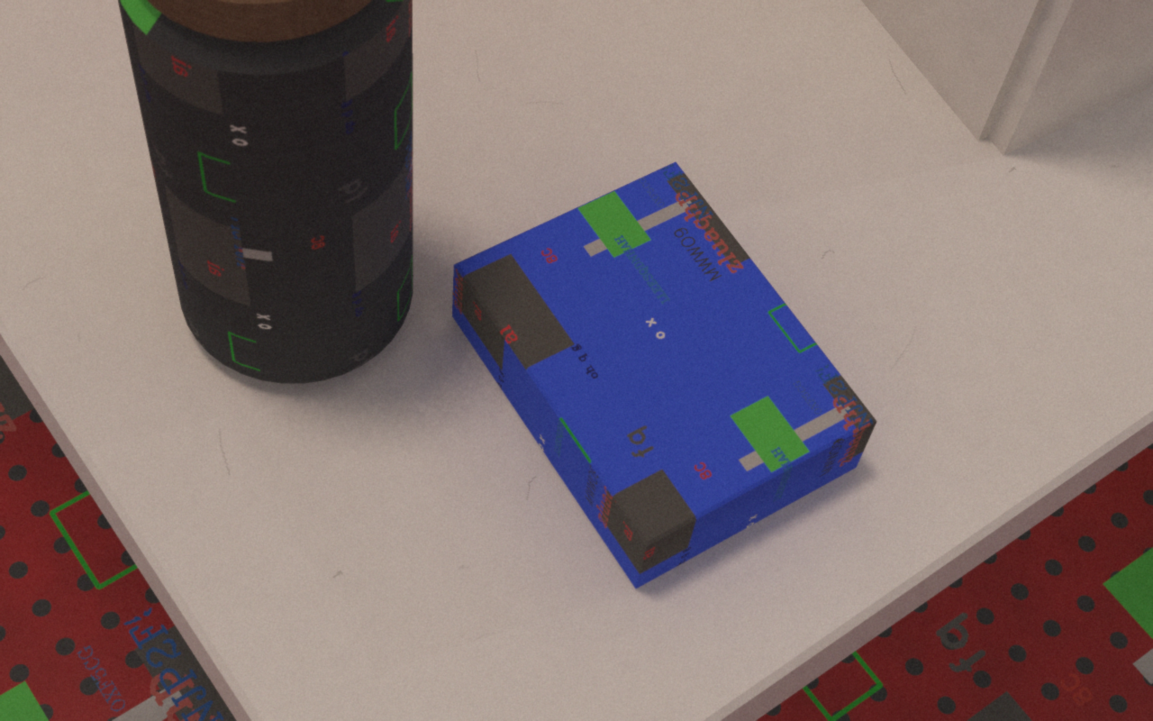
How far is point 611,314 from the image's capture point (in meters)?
0.464

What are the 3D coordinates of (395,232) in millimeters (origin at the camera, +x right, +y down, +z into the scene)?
(-44, -31, 440)

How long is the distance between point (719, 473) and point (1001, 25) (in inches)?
6.20

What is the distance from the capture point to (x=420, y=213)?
0.507 meters

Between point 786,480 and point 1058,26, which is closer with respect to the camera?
point 786,480

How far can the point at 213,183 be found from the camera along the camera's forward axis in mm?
399

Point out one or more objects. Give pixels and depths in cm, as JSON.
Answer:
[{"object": "box", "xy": [658, 370], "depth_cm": 45.6}]

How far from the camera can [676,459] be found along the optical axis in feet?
1.455

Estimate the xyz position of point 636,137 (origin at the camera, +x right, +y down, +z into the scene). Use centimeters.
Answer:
(1.7, -6.4, 52.7)

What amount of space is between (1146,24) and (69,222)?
0.304 metres

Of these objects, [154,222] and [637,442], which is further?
[154,222]

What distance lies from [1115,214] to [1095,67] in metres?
0.043

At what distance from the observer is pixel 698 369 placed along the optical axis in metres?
0.457

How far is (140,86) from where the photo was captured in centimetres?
39.0

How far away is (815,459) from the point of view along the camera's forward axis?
45.1cm

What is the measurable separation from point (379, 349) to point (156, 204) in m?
0.081

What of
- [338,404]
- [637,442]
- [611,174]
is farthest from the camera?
[611,174]

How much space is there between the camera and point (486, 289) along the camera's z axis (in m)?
0.464
